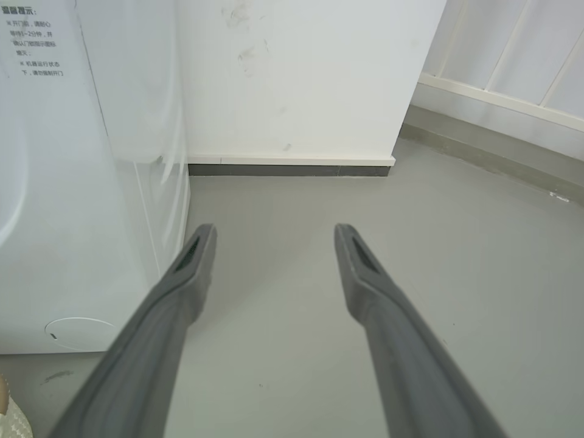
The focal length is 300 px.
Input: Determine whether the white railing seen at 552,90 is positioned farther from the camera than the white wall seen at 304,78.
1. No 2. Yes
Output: 2
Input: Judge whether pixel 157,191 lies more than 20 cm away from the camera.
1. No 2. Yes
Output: 2
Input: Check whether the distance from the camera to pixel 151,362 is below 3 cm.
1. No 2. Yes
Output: 1
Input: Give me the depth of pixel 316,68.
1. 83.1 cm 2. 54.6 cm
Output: 1
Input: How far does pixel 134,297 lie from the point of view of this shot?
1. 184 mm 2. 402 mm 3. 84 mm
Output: 2
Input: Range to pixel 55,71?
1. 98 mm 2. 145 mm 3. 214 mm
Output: 3
